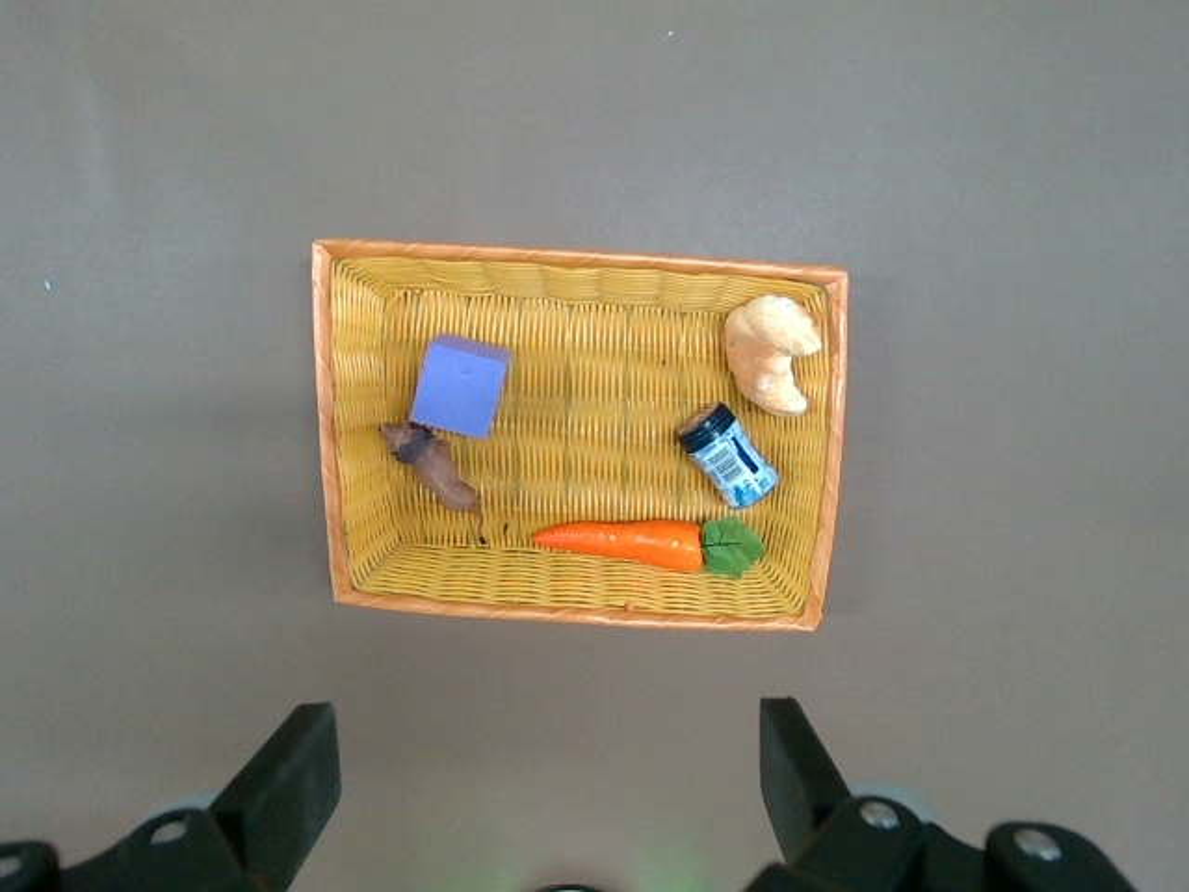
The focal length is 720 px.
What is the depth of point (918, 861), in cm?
9.6
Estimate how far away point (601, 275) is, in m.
0.529
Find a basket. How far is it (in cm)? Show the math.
Location: (614, 335)
Opposite edges: (320, 423), (840, 451)
Span in pixels = sqrt((840 - 320)^2 + (451 - 423)^2) = 521 px
True span ≈ 39.3 cm
Distance from the camera = focal length * true span / span in pixels = 720 * 39.3 / 521 = 54.3 cm
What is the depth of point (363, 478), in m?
0.573
